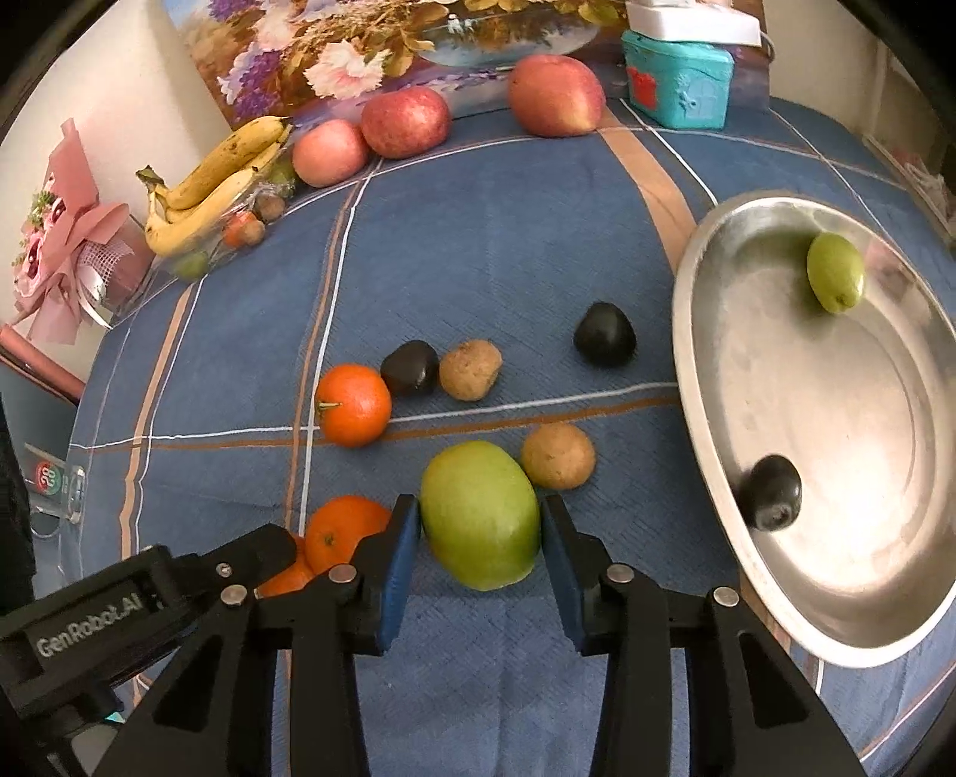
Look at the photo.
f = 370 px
**Copying the photo's arrangement of the brown kiwi and the dark round fruit at (772, 493) onto a shelf, which side would the dark round fruit at (772, 493) occupy, right or left?**
right

**Dragging both straight at the camera, does the brown kiwi reach it before the dark round fruit at (772, 493)?**
no

**If the photo were rotated 180 degrees, which side of the brown kiwi would the dark round fruit at (772, 493) be on, left or right?**
left

**If a cord tied at the lens exactly reached the brown kiwi, would it be too short for the dark round fruit at (772, 493)?**
no

**With y measured upward from the image's bottom edge, is the y of the dark round fruit at (772, 493) greater than the y of the brown kiwi?**
no

